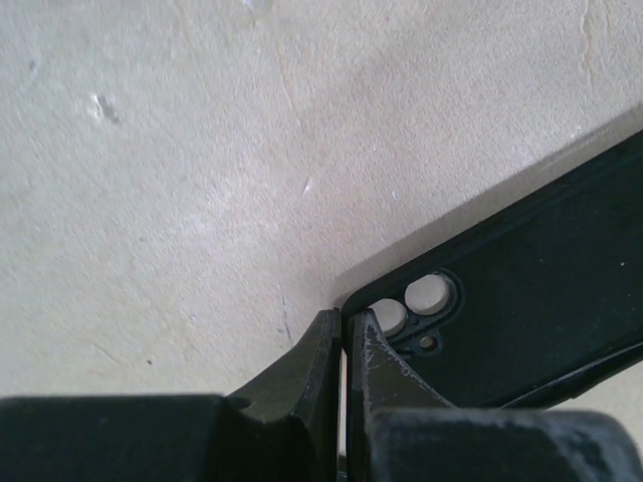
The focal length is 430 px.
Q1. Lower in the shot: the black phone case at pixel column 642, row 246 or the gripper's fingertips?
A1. the gripper's fingertips

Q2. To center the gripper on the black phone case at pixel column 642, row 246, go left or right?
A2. right

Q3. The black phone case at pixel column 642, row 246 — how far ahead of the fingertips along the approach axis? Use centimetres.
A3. 1.8 cm

